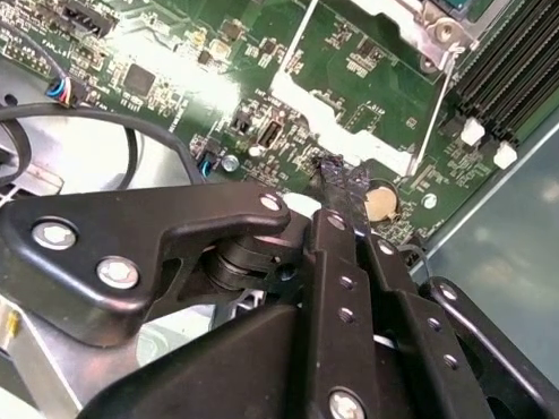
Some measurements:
Determine the distance from the spot at pixel (123, 257) to the spot at pixel (310, 410). Measure in inches. Digits only. 1.5
What's the distance between the spot at pixel (282, 80) and the spot at pixel (510, 176)? Measure in inches. Digits only. 5.0
Determine the distance from the coin cell battery at (381, 201) to the spot at pixel (514, 181). Measure in inches. Digits only. 2.4
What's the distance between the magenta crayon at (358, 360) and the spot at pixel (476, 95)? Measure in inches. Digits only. magenta crayon not visible
